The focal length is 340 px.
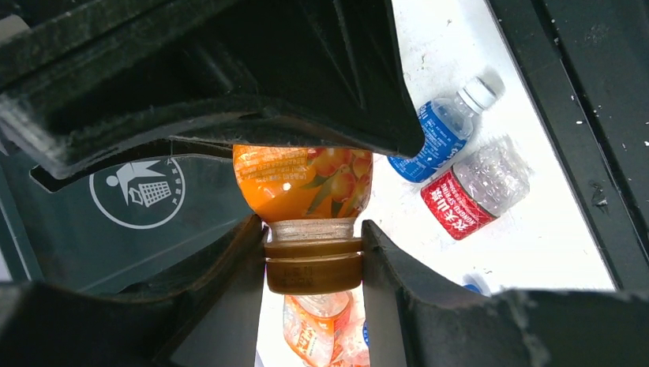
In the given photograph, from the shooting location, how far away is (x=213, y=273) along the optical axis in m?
0.085

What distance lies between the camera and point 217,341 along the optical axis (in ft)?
0.262

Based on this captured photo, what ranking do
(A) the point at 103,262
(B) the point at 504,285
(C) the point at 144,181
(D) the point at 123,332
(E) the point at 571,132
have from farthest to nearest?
1. (C) the point at 144,181
2. (A) the point at 103,262
3. (B) the point at 504,285
4. (E) the point at 571,132
5. (D) the point at 123,332

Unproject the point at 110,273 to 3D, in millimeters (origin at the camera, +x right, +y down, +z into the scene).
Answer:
(-277, 116, 437)

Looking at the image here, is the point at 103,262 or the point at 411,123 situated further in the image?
the point at 103,262

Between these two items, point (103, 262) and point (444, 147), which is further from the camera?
point (103, 262)

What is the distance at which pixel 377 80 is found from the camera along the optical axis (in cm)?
11.6

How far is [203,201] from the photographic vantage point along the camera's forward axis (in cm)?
56.0

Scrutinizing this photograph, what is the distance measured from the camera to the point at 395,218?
457 millimetres

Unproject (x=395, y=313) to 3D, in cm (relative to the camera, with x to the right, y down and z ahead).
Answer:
(1.4, 2.7, 7.0)

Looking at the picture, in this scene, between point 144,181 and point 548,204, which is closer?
point 548,204

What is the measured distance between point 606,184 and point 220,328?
0.360 metres

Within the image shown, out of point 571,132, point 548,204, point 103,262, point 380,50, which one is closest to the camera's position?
point 380,50

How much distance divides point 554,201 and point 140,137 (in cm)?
37.6

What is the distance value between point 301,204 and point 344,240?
21 mm

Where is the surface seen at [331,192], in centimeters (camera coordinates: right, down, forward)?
(0.2, 0.3, 12.3)

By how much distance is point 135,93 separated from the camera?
61 mm

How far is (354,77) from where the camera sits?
0.105 m

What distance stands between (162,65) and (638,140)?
0.365m

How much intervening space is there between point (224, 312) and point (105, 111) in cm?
5.4

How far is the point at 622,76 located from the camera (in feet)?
0.915

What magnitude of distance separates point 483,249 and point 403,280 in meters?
0.356

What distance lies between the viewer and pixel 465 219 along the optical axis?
342 millimetres
